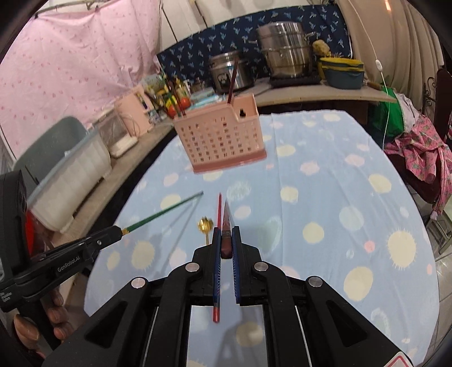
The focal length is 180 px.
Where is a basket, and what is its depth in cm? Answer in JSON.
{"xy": [223, 138], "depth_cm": 37.2}
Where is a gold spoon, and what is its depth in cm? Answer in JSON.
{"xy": [205, 224], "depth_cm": 29.8}
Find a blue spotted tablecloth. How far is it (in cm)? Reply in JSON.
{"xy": [325, 198], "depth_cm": 26.8}
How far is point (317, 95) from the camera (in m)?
0.588
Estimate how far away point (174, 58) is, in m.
1.066
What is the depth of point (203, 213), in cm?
33.3
